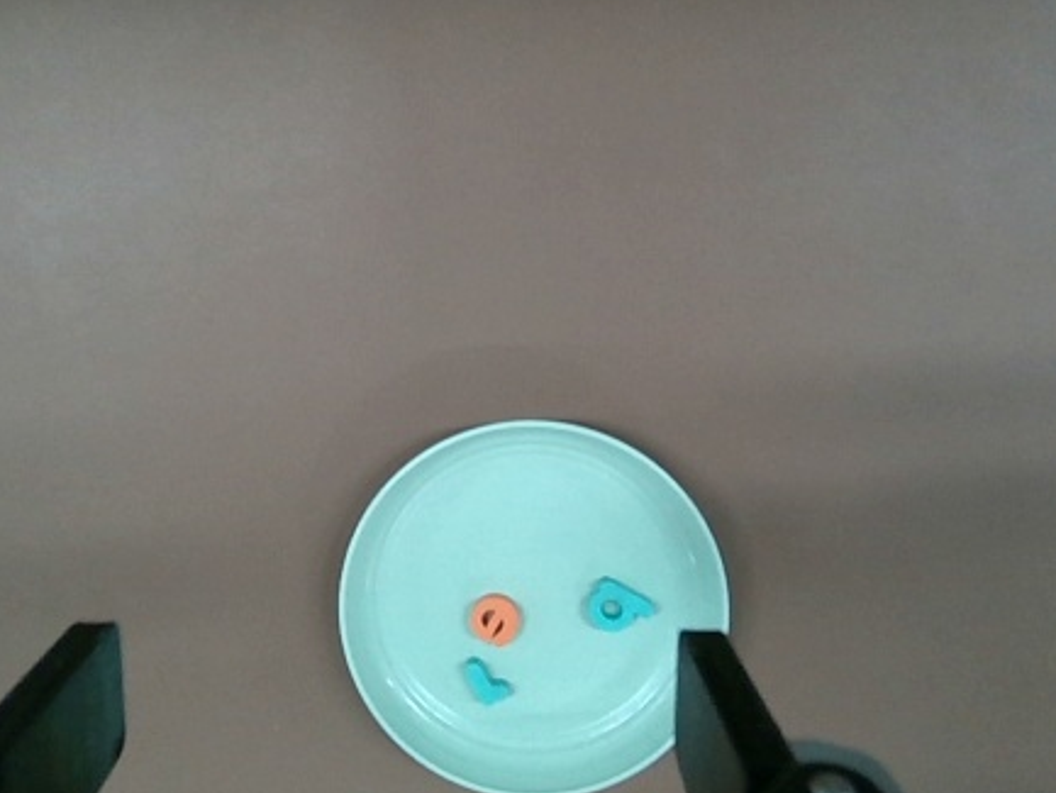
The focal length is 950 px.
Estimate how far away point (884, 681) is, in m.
0.494
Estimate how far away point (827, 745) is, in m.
0.498
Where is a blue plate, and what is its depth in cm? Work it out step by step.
Position in the image: (547, 516)
Endpoints: (447, 778), (607, 438)
Size in pixels = sqrt((607 - 447)^2 + (778 - 438)^2) = 376 px
Actual size ≈ 19.7 cm
Distance from the camera = focal length * actual size / size in pixels = 950 * 19.7 / 376 = 49.8 cm
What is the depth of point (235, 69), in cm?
49.7
